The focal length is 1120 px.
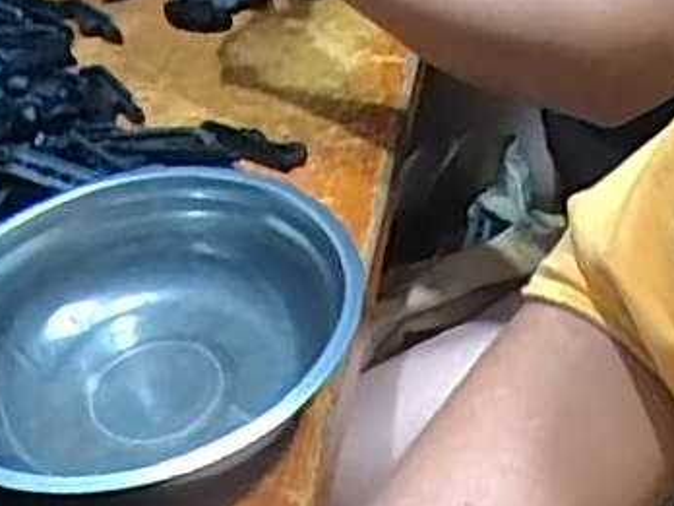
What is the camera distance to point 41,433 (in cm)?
52.8

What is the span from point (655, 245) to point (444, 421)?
0.087 m

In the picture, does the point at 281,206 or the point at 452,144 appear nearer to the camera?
the point at 281,206

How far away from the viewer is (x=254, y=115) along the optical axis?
726mm

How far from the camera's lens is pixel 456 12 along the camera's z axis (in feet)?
1.913

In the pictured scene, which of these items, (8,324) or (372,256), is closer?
(8,324)

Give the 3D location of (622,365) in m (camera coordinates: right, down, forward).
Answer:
(0.090, 0.036, 0.351)

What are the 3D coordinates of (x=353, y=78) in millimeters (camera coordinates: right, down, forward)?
(11, -119, 763)

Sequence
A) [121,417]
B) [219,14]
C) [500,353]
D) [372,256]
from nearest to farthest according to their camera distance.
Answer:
1. [500,353]
2. [121,417]
3. [372,256]
4. [219,14]

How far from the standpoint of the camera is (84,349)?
0.571 m

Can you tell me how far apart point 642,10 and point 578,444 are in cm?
28.2

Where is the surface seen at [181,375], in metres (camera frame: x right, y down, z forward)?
(-0.077, 0.061, 0.557)

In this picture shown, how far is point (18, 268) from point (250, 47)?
0.972ft

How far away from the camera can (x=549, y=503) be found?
1.088 feet

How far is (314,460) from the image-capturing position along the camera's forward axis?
50.4cm

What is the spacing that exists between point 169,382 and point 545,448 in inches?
10.26

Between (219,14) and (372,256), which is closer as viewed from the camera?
(372,256)

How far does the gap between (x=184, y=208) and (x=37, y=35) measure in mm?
293

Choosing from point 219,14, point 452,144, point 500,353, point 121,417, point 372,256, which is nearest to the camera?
point 500,353

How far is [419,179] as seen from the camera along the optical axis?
36.71 inches

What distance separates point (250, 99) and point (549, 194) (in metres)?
0.308

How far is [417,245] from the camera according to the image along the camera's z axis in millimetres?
940

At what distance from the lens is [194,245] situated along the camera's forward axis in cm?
58.6
